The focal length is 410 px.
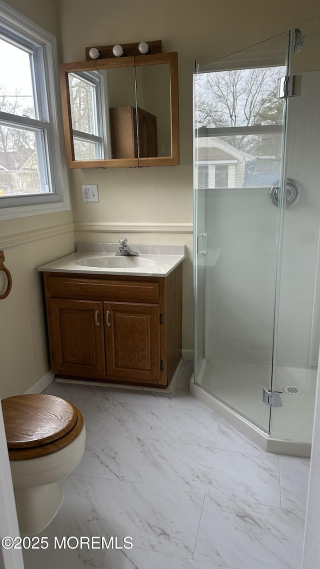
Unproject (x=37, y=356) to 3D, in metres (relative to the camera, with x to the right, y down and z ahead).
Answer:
(-0.77, 0.45, 2.56)

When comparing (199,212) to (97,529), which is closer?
(97,529)

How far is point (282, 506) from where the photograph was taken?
1675 millimetres

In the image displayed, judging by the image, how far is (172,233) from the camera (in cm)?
280

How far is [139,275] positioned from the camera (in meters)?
2.35

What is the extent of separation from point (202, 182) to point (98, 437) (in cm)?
153

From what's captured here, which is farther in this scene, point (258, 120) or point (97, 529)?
point (258, 120)

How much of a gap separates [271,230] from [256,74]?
2.59ft

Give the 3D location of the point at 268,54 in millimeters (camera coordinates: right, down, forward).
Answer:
(507, -1070, 1912)

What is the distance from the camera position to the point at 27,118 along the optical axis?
241cm

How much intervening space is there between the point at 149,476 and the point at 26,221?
1515 mm

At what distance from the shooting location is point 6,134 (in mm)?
2242

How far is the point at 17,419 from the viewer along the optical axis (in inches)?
60.8

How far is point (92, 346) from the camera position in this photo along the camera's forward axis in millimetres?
2547

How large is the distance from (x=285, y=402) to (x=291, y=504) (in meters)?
0.55

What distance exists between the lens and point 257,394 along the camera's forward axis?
7.21ft

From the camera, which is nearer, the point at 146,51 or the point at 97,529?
the point at 97,529

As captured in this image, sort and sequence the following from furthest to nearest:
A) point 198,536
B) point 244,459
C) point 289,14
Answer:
point 289,14 > point 244,459 > point 198,536

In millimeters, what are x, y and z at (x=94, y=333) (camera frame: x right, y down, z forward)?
(-400, 299, 2518)

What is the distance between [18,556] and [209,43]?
2648 millimetres

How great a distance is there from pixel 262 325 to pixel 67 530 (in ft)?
4.85

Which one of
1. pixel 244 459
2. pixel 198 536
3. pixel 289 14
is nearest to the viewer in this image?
pixel 198 536

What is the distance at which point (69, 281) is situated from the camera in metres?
2.49
